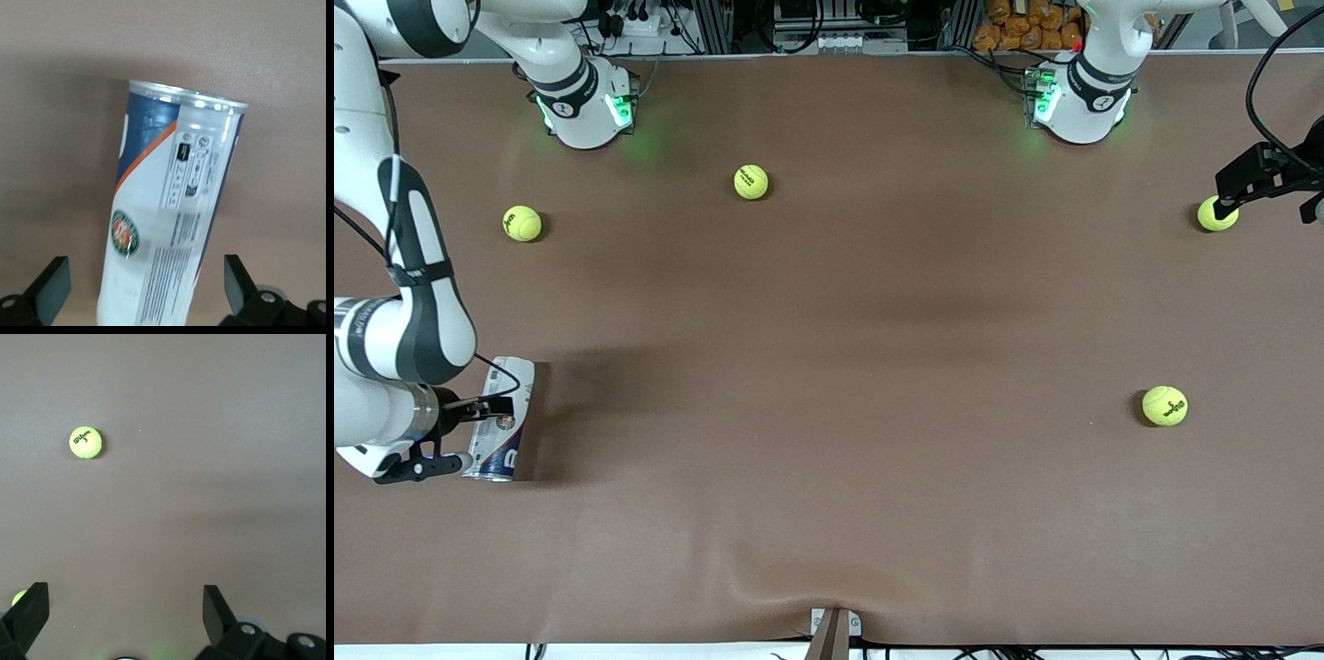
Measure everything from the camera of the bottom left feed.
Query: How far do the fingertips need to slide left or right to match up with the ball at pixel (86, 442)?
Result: From here, 0.11 m left.
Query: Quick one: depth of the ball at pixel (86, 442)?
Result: 0.55 m, roughly.
